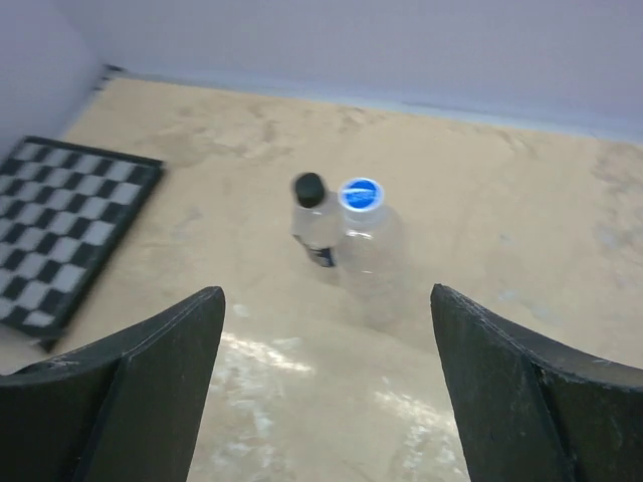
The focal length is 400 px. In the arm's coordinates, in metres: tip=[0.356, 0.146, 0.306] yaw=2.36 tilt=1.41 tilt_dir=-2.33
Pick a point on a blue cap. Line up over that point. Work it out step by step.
Blue cap: at (362, 193)
Going straight down, the gripper lands at: (382, 408)
Gap right in the picture: about 0.009 m (measured in the arm's xy plane; from this camera angle, the point appears left of the landing spot)
Gap up in the picture: about 0.110 m
Picture right, in the arm's axes = (cos(yaw), sin(yaw)) = (cos(2.36), sin(2.36)) = (-0.710, 0.704)
Picture up, in the arm's axes = (-sin(yaw), cos(yaw)) = (-0.704, -0.710)
Move = gap right * picture right + gap up * picture up = 0.009 * (-0.710, 0.704) + 0.110 * (-0.704, -0.710) = (-0.084, -0.072) m
Goal = tip + move = (0.356, 0.146) + (-0.084, -0.072) = (0.272, 0.074) m
Distance to move = sqrt((-0.084)^2 + (-0.072)^2) = 0.111 m
Already lined up (within 0.02 m)? 0.111 >= 0.02, so no
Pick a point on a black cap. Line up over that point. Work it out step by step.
Black cap: at (309, 188)
Going straight down, the gripper lands at: (382, 408)
Gap right in the picture: about -0.042 m
Gap up in the picture: about 0.164 m
Picture right, in the arm's axes = (cos(yaw), sin(yaw)) = (cos(2.36), sin(2.36)) = (-0.710, 0.704)
Picture up, in the arm's axes = (-sin(yaw), cos(yaw)) = (-0.704, -0.710)
Move = gap right * picture right + gap up * picture up = -0.042 * (-0.710, 0.704) + 0.164 * (-0.704, -0.710) = (-0.086, -0.146) m
Goal = tip + move = (0.356, 0.146) + (-0.086, -0.146) = (0.270, 0.000) m
Distance to move = sqrt((-0.086)^2 + (-0.146)^2) = 0.169 m
Already lined up (within 0.02 m)? 0.169 >= 0.02, so no
